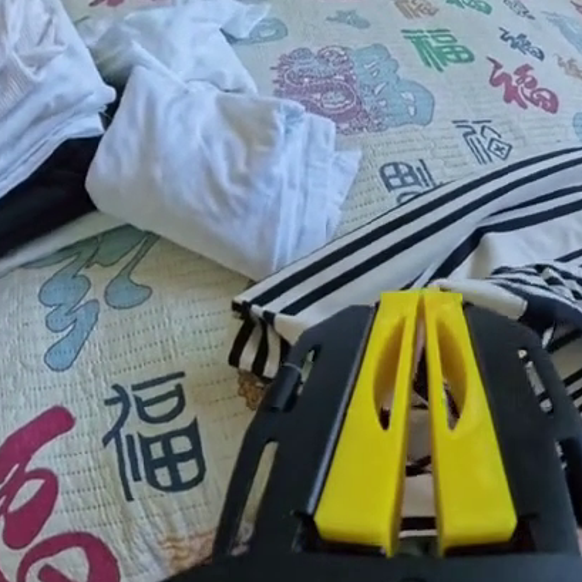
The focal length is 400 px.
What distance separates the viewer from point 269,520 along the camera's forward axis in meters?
0.066

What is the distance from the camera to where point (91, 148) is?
262 mm

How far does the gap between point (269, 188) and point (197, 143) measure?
5.8 centimetres

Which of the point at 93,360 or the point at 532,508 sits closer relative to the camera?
the point at 532,508

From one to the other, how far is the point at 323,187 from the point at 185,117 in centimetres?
11.2

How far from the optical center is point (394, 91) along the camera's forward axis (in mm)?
382

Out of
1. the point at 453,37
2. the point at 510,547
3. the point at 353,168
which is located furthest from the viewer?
the point at 453,37

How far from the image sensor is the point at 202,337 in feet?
0.920

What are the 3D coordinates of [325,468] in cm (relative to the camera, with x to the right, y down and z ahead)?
(0.5, 3.4, 7.2)

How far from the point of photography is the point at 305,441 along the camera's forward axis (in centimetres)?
7.8

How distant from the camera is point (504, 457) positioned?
63 mm

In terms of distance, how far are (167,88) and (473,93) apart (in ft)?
1.079

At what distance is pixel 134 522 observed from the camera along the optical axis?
229 millimetres

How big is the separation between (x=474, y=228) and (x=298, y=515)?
0.950ft

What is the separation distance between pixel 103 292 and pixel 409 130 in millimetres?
304

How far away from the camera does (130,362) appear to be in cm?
27.6

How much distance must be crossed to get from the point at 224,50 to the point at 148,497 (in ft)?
1.219

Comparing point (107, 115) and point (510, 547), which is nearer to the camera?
point (510, 547)

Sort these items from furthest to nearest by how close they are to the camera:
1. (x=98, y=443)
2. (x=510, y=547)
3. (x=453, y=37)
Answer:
1. (x=453, y=37)
2. (x=98, y=443)
3. (x=510, y=547)

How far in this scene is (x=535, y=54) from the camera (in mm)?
440

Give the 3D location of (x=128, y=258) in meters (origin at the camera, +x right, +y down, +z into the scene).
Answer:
(-0.128, -0.024, 0.309)

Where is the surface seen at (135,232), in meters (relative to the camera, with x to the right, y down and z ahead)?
(-0.127, -0.045, 0.318)

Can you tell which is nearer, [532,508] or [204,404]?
[532,508]
